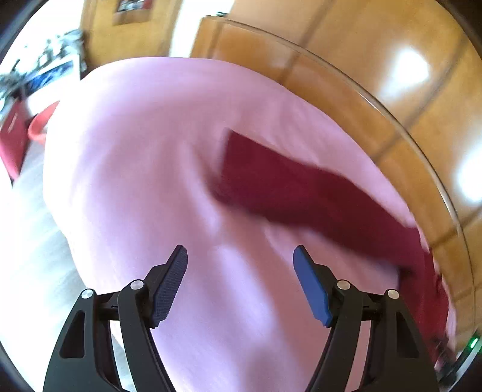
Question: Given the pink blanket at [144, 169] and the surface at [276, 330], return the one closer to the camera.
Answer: The surface at [276, 330] is closer.

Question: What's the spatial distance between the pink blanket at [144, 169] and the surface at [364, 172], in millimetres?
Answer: Looks like 388 millimetres.

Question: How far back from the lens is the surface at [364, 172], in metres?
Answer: The surface at [364, 172] sits about 0.330 metres away.

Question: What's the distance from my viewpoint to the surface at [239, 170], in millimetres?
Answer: Looks like 211 millimetres.

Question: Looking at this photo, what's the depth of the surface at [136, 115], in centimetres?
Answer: Estimated at 20.5 centimetres.

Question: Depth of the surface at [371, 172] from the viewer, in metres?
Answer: Roughly 0.339 metres from the viewpoint.

